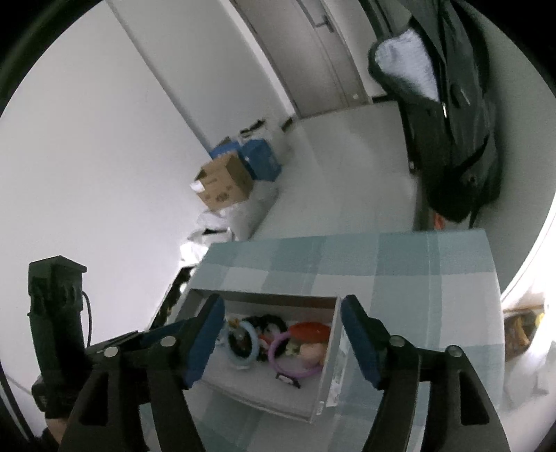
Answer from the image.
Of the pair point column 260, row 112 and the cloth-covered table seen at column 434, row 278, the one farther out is point column 260, row 112.
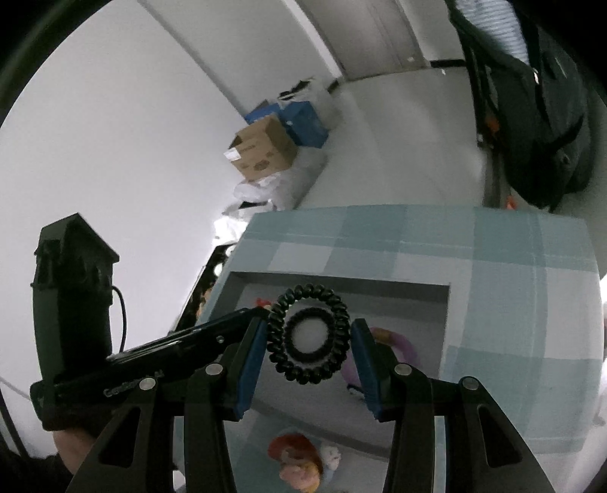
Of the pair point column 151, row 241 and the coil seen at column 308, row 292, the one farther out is point column 151, row 241.
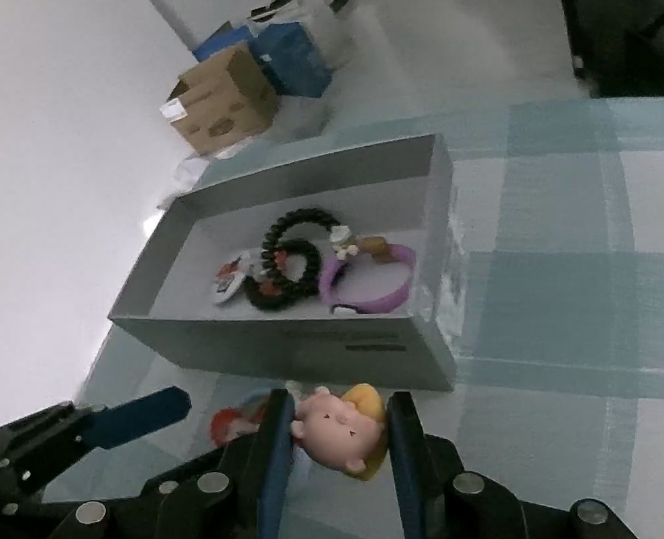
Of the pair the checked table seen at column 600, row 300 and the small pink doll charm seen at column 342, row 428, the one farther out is the checked table.
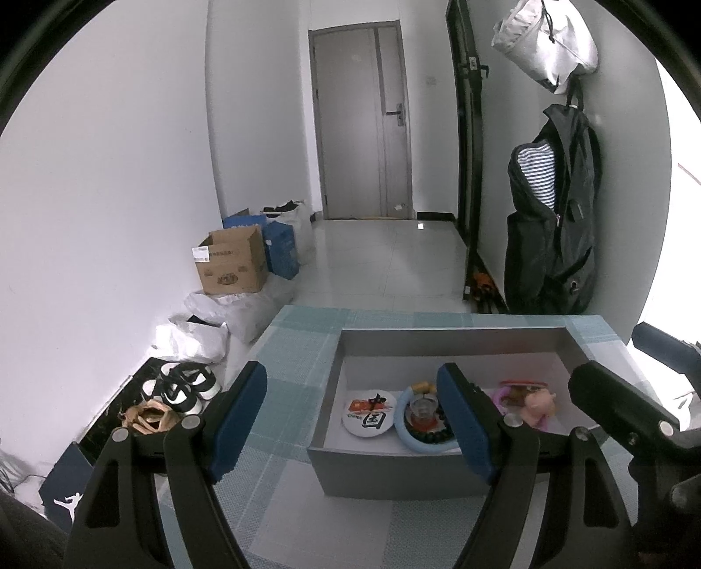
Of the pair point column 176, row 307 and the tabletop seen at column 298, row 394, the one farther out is point column 176, row 307.
